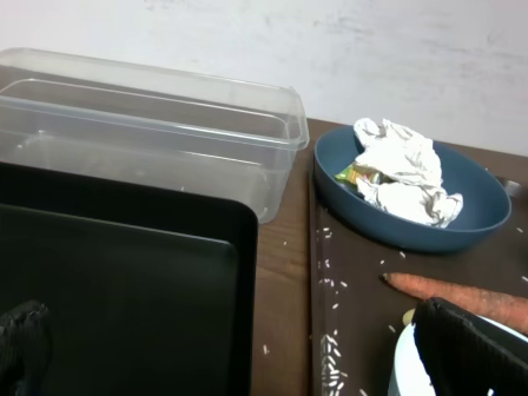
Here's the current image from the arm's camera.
The brown tray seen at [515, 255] lies to the gripper's right.
The depth of the bowl seen at [468, 179] is 16.9in.
Horizontally, the carrot stick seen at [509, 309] is offset from the gripper to the right.
To bring the tool in line with the bowl seen at [468, 179], nudge it right.
Measured along the approach axis, the fingertips are short of the brown tray by 9.7in.
